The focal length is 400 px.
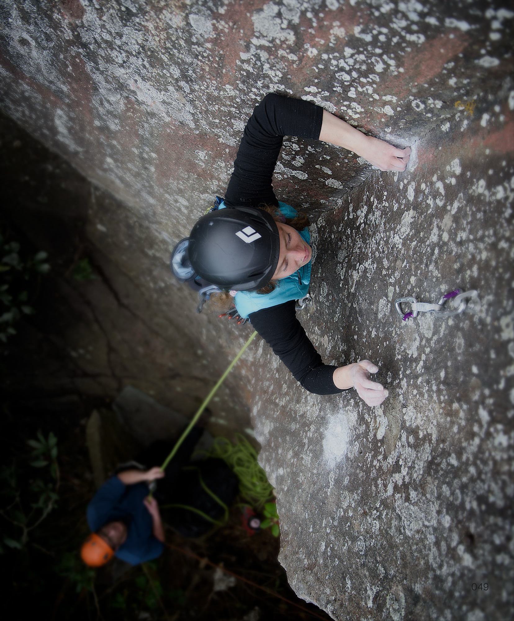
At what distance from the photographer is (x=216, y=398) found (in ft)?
13.3

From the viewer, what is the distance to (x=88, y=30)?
1.67m

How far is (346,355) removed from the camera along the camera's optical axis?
5.58 feet

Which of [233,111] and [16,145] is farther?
[16,145]

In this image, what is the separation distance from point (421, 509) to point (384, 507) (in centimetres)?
17

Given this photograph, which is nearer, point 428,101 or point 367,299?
point 428,101

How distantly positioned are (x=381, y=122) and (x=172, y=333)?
3070 millimetres

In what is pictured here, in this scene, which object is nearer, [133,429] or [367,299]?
[367,299]

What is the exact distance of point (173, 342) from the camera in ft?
13.3

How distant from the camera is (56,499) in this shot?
368cm

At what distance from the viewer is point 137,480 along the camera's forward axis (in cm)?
355

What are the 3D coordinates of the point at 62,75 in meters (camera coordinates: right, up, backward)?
(-1.01, 1.22, -2.10)

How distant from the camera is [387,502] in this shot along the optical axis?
4.26ft

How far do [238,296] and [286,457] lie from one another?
948 mm

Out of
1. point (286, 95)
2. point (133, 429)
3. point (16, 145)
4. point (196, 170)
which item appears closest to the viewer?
point (286, 95)

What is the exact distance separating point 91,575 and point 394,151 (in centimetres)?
414

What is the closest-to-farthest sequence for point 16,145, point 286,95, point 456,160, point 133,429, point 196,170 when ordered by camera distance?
point 456,160
point 286,95
point 196,170
point 16,145
point 133,429

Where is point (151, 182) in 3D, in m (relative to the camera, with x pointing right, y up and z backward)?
(-0.67, 0.81, -2.57)

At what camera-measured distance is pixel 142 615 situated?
11.8 ft

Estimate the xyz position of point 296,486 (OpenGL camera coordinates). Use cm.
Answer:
(19, -84, -192)

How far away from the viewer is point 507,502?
0.91 metres

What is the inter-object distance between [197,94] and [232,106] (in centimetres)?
17

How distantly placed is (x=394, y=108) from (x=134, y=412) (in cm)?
406
